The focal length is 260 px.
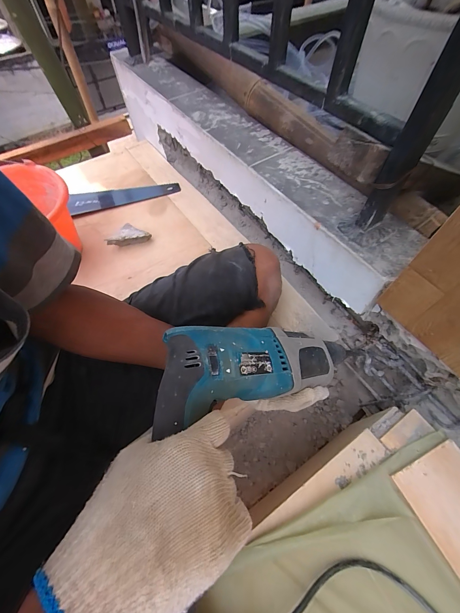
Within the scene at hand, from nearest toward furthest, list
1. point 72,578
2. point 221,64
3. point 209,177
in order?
point 72,578 → point 221,64 → point 209,177

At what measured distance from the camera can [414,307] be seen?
323 mm

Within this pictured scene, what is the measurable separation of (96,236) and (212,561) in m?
0.718

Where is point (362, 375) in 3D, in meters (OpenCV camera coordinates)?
(0.302, 0.157, 0.604)

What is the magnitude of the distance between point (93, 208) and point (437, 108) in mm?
757

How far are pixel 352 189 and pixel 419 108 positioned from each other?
0.180m

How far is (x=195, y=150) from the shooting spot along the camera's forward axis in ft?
2.083

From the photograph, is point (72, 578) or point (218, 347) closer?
point (72, 578)

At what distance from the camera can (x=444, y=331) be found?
30.4 centimetres

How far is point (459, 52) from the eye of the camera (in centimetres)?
22.2

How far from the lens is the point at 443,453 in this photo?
1.314 feet

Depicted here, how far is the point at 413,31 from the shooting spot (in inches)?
15.18

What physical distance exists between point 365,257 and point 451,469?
0.339 meters

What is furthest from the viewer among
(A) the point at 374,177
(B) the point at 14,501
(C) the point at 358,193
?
(C) the point at 358,193

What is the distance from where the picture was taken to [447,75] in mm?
233

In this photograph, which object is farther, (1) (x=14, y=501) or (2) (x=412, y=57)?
(2) (x=412, y=57)

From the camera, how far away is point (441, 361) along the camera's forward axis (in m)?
0.341

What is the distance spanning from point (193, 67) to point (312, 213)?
1.872ft

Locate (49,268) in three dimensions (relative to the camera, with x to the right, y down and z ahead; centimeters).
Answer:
(-20.3, -4.3, 29.8)

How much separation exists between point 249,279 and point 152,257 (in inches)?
12.20

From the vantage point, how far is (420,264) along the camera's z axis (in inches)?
11.36

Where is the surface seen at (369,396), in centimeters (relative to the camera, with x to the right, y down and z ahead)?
(33.2, 21.5, 62.8)

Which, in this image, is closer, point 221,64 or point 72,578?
point 72,578
